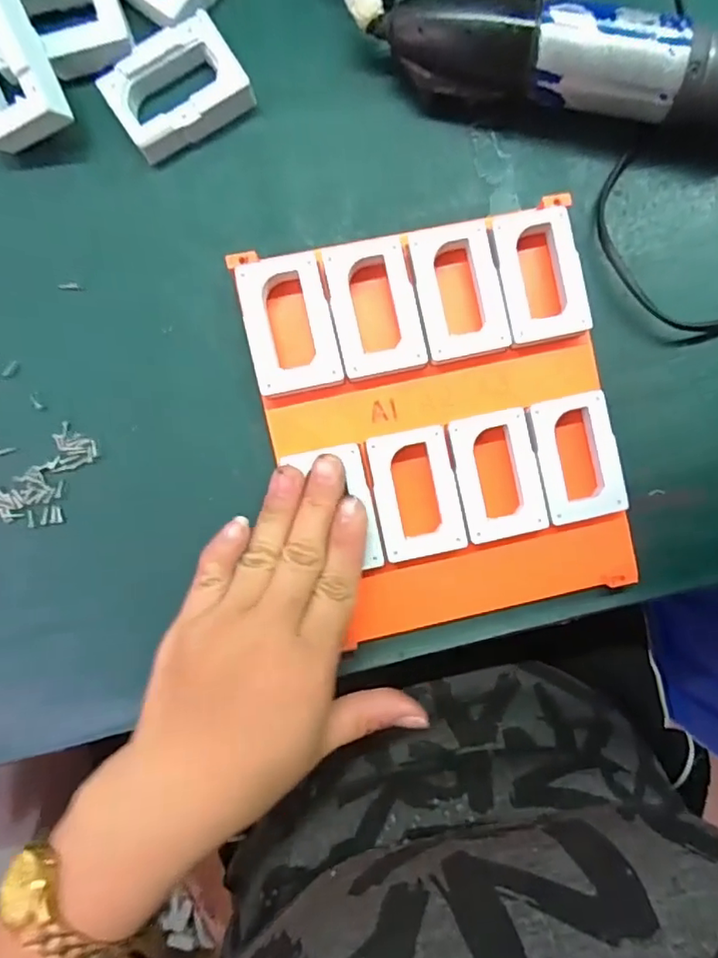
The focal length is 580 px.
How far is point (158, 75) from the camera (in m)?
0.260
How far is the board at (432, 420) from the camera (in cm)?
28.2
